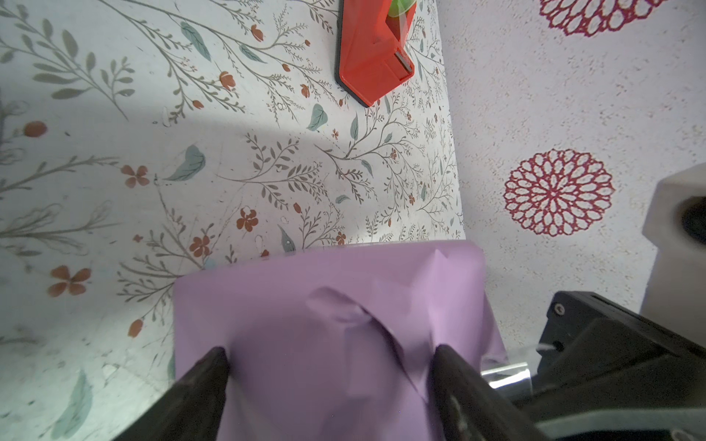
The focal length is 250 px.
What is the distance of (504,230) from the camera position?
22.04 inches

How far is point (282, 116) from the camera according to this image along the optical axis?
0.201 metres

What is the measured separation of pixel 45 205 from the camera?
10.8 centimetres

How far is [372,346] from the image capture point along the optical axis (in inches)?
3.29

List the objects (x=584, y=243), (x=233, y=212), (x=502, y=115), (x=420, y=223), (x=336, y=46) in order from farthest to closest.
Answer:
(x=502, y=115), (x=584, y=243), (x=420, y=223), (x=336, y=46), (x=233, y=212)

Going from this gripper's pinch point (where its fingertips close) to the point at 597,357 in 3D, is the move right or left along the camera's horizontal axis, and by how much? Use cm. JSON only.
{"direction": "right", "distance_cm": 13.5}

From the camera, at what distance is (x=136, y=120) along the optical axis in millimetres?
133

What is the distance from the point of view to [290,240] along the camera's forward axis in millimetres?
197

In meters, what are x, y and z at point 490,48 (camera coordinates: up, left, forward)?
(0.352, -0.343, 0.548)

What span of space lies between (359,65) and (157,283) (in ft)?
0.792

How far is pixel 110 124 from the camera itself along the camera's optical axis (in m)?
0.125

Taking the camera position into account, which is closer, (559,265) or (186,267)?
(186,267)

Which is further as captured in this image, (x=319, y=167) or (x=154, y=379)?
(x=319, y=167)

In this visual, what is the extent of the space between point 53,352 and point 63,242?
0.044m

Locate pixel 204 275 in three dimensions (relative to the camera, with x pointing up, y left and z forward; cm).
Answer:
(-3.0, 7.5, 14.1)

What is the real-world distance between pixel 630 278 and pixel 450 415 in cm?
59.5

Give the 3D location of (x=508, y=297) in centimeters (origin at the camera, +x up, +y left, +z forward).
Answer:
(-16.8, -39.1, 56.0)

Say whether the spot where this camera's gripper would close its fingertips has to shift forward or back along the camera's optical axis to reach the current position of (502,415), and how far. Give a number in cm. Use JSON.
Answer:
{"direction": "back", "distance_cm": 3.5}

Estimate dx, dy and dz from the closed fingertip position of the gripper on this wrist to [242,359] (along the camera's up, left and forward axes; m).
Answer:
(-0.001, 0.036, 0.000)

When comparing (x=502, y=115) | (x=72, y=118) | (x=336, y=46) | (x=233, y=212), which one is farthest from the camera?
(x=502, y=115)

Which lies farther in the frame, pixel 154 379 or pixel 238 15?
pixel 238 15

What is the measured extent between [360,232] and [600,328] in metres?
0.179

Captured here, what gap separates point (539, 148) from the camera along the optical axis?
50.7 centimetres

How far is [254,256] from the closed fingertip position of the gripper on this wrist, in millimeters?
101

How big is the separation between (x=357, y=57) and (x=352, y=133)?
68 millimetres

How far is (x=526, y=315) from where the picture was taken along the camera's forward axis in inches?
21.25

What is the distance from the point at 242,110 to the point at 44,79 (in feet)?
0.305
